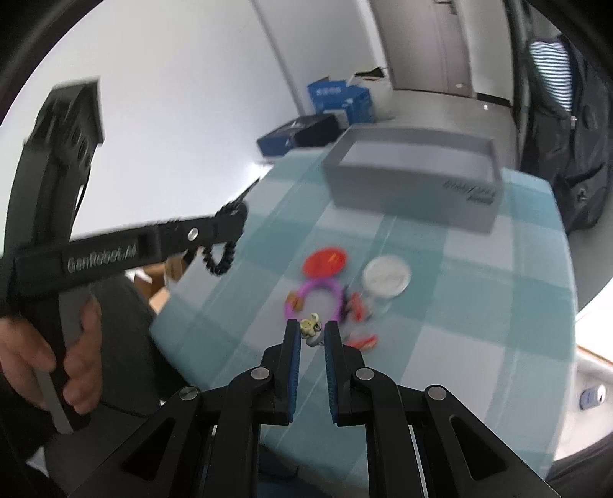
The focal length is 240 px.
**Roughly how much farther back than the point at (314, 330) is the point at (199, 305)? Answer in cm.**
12.6 cm

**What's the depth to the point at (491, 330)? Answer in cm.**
14.3 cm

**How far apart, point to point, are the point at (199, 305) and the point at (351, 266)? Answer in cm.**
17.8 cm

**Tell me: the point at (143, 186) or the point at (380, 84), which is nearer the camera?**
the point at (143, 186)

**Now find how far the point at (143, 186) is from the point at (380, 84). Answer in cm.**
143.5 cm

